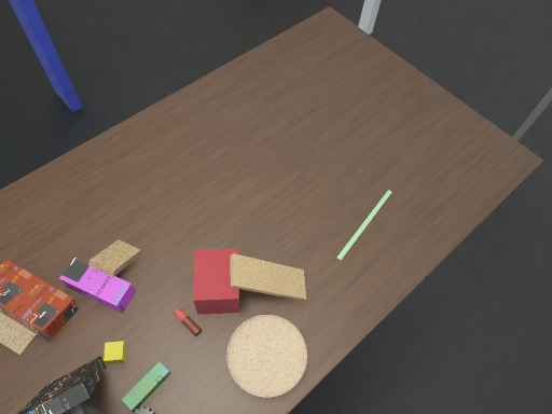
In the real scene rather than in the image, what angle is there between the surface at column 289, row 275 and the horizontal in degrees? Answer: 33°
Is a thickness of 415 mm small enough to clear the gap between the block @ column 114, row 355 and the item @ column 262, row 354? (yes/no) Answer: no
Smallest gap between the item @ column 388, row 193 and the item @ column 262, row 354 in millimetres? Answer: 185 mm
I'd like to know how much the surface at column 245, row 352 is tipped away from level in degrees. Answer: 0°
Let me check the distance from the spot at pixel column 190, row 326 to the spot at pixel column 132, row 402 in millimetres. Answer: 167 mm
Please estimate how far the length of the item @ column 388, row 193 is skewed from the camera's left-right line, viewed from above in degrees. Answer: 53°
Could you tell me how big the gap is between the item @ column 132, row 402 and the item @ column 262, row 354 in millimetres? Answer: 108 mm
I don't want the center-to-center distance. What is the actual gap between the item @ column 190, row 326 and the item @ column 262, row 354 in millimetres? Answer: 60 mm
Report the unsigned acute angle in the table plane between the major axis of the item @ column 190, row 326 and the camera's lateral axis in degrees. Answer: 43°
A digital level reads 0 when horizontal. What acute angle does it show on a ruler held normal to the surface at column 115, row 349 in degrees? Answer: 89°
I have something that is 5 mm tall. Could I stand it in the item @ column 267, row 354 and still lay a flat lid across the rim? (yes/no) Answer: yes
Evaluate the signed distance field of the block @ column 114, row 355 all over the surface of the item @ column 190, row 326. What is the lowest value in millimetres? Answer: 104 mm
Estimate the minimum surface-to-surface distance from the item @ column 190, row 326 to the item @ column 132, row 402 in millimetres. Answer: 78 mm
